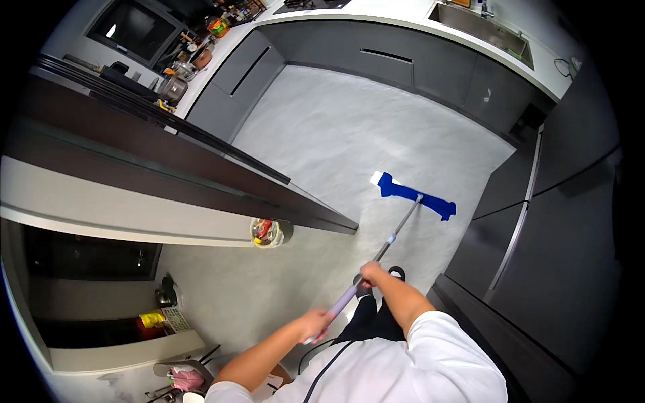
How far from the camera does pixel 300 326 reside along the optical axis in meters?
0.448

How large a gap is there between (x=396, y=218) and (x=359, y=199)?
305 millimetres

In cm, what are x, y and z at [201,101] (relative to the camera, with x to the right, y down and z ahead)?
(-102.7, -100.3, 147.7)

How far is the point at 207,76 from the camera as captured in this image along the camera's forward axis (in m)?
1.366

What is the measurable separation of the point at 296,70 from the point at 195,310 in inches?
112.48

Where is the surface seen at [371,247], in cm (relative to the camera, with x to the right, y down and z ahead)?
(40.0, 25.4, 138.4)

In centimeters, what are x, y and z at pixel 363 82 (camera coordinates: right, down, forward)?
(43.6, -113.6, 153.7)

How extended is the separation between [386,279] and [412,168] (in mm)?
1097

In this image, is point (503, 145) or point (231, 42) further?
point (231, 42)

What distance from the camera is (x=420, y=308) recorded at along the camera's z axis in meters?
0.373

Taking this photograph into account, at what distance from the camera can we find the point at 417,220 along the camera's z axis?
1.269 metres

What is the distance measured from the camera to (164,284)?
2.056m

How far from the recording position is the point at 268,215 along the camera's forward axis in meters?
0.520

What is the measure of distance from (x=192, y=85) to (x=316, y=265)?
6.680 ft

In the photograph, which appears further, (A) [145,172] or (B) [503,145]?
(B) [503,145]

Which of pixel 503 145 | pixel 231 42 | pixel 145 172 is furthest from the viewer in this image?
pixel 231 42

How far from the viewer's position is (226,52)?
1.348 m

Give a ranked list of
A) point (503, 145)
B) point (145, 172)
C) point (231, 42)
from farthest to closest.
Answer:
point (231, 42)
point (503, 145)
point (145, 172)

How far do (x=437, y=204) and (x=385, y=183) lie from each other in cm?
40.1

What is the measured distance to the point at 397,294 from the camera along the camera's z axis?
1.520 feet

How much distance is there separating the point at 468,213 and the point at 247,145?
1960mm

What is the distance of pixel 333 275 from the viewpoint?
6.565ft
